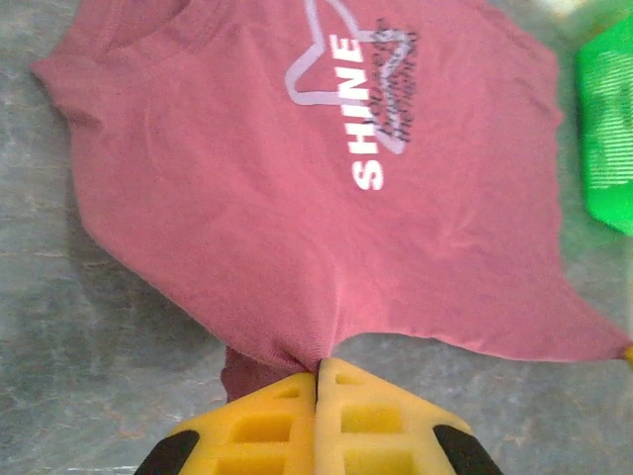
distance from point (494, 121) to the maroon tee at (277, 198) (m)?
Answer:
Around 0.350 m.
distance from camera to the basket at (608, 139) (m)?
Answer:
Around 0.581 m.
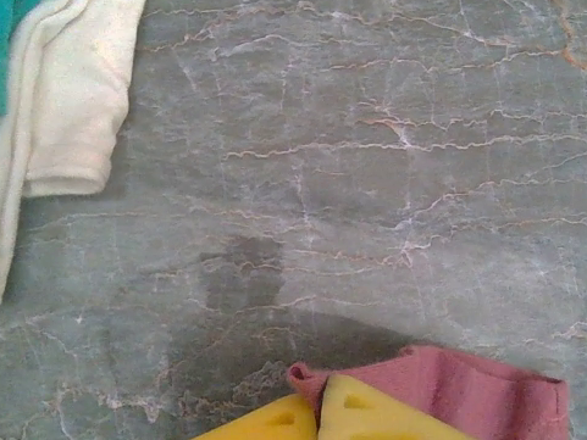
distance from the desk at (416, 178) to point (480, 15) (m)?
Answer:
Around 0.076 m.
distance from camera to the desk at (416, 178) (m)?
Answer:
Around 0.187 m.
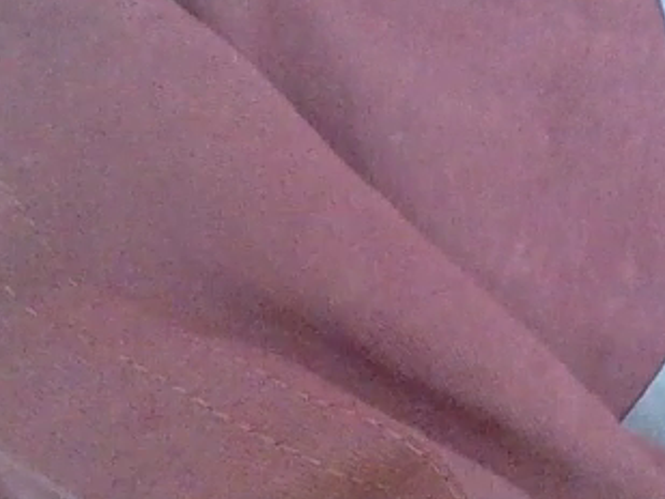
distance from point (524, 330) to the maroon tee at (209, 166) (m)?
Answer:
Around 0.050 m.
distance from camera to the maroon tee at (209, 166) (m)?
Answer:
Around 0.114 m.
